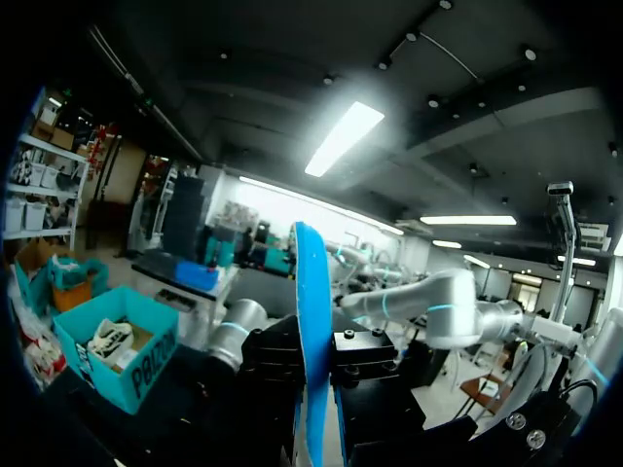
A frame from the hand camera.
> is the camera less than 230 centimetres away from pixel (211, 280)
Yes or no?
yes
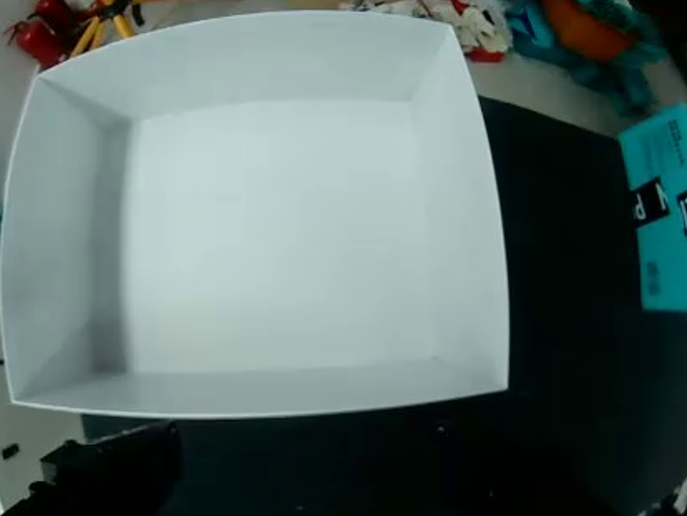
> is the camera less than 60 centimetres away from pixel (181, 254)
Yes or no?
yes
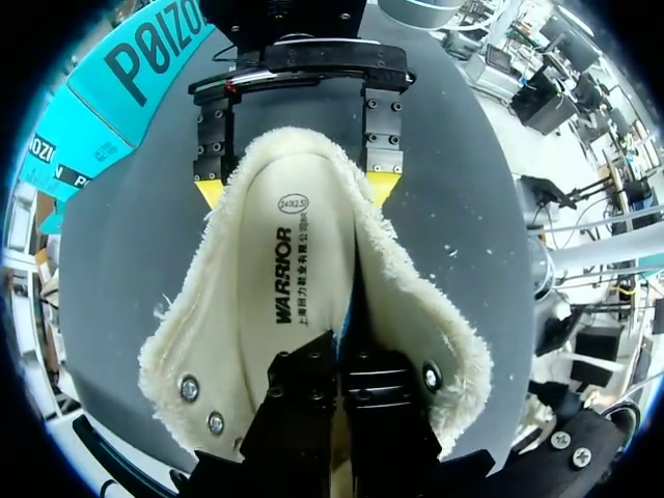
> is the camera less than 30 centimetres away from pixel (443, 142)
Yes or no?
yes
